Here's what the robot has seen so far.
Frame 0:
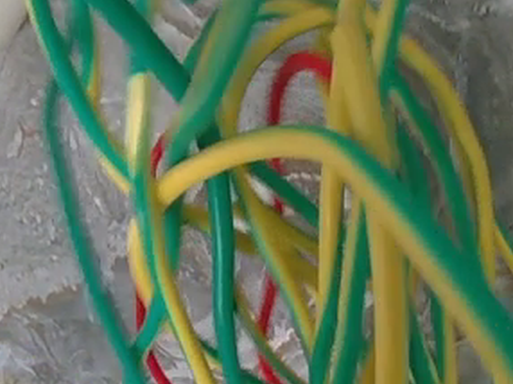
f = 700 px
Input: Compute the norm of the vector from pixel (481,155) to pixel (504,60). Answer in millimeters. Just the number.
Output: 16
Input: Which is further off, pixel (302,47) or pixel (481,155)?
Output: pixel (302,47)
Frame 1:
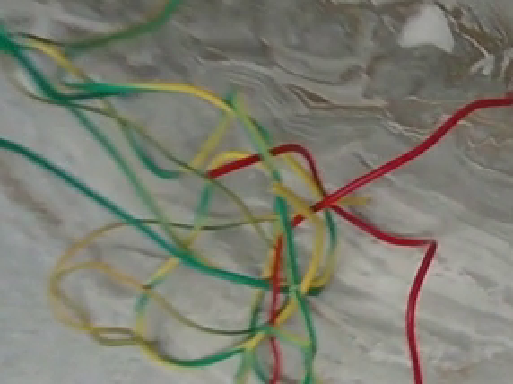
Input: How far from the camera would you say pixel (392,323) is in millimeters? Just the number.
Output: 248
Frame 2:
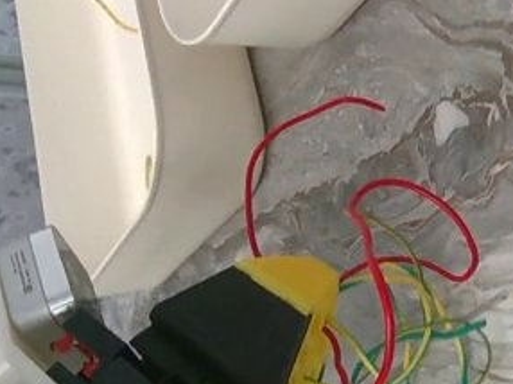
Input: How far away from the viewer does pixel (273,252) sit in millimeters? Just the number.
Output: 441
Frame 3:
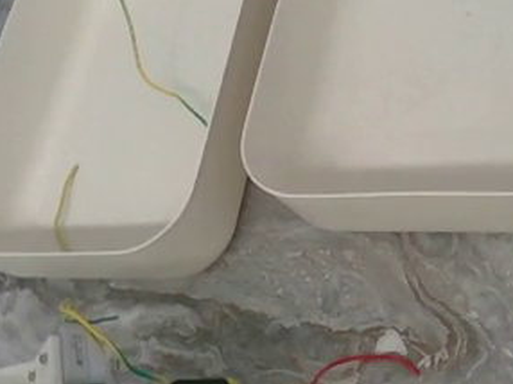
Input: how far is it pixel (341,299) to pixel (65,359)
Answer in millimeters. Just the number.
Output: 184
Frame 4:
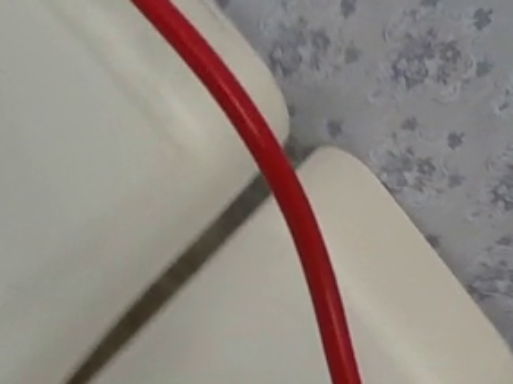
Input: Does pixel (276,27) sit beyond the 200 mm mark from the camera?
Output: Yes.
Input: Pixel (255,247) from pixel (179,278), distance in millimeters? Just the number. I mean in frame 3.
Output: 67
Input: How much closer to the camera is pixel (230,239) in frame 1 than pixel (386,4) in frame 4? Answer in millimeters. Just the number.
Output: 168
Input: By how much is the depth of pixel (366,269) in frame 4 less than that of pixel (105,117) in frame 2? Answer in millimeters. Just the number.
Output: 137
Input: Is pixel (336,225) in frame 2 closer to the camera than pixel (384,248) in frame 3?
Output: Yes.
